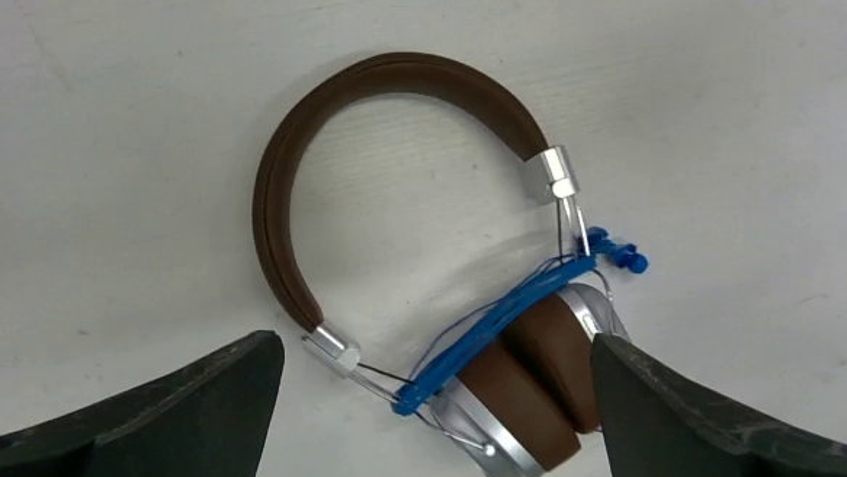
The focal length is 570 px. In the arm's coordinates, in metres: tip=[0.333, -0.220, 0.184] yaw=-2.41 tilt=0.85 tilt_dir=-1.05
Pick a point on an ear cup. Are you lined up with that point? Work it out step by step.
Ear cup: pixel (496, 377)
Going straight down, the gripper lands at: (377, 294)
Error right in the picture ≈ 0.048 m
Error up in the picture ≈ -0.034 m
Picture right, in the arm's axes = (cos(yaw), sin(yaw)) = (cos(-2.41), sin(-2.41)) = (-0.744, -0.668)
Picture up, in the arm's axes = (-sin(yaw), cos(yaw)) = (0.668, -0.744)
Move = error right * picture right + error up * picture up = 0.048 * (-0.744, -0.668) + (-0.034) * (0.668, -0.744) = (-0.058, -0.007) m
Target = tip + move = (0.333, -0.220) + (-0.058, -0.007) = (0.275, -0.227) m
Distance to move = sqrt((-0.058)^2 + (-0.007)^2) = 0.058 m
Lined up (within 0.02 m)? 0.058 >= 0.02, so no
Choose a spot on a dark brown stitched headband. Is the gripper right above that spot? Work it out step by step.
Dark brown stitched headband: pixel (401, 71)
Going straight down, the gripper lands at: (377, 294)
Error right in the picture ≈ 0.010 m
Error up in the picture ≈ 0.109 m
Picture right, in the arm's axes = (cos(yaw), sin(yaw)) = (cos(-2.41), sin(-2.41)) = (-0.744, -0.668)
Picture up, in the arm's axes = (-sin(yaw), cos(yaw)) = (0.668, -0.744)
Move = error right * picture right + error up * picture up = 0.010 * (-0.744, -0.668) + 0.109 * (0.668, -0.744) = (0.065, -0.088) m
Target = tip + move = (0.333, -0.220) + (0.065, -0.088) = (0.398, -0.308) m
Distance to move = sqrt(0.065^2 + (-0.088)^2) = 0.109 m
Lined up (within 0.02 m)? 0.109 >= 0.02, so no
